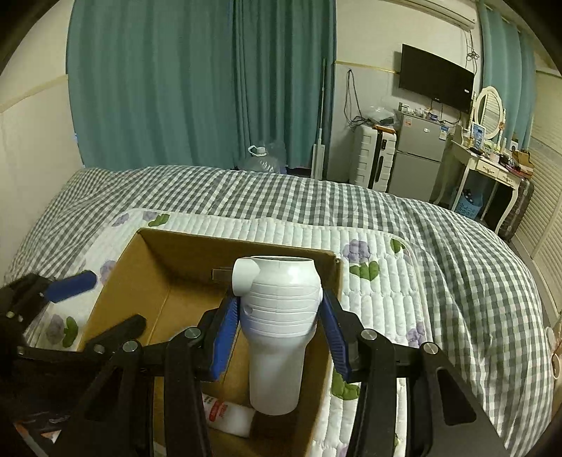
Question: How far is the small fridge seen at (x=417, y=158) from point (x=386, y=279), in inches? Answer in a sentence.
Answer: The small fridge seen at (x=417, y=158) and point (x=386, y=279) are 59.8 inches apart.

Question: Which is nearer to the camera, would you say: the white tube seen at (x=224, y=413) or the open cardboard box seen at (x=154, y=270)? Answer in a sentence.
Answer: The white tube seen at (x=224, y=413) and the open cardboard box seen at (x=154, y=270) differ in depth, and the closer of them is the white tube.

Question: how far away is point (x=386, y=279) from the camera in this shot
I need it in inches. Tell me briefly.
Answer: Point (x=386, y=279) lies at roughly 10.5 inches from the camera.

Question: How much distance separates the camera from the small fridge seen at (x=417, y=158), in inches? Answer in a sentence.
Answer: The range from the camera to the small fridge seen at (x=417, y=158) is 52.0 inches.

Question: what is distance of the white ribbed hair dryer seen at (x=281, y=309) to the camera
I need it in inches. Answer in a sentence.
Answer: In this image, the depth of the white ribbed hair dryer seen at (x=281, y=309) is roughly 3.6 inches.

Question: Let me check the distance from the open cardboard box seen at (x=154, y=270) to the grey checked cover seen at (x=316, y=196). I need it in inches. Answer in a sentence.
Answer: A straight line from the open cardboard box seen at (x=154, y=270) to the grey checked cover seen at (x=316, y=196) would be 12.1 inches long.

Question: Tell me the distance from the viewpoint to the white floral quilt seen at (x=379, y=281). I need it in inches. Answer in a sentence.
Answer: The scene depth at the white floral quilt seen at (x=379, y=281) is 10.6 inches.

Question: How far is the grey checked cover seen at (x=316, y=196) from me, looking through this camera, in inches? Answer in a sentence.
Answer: The distance between the lens and the grey checked cover seen at (x=316, y=196) is 16.0 inches.

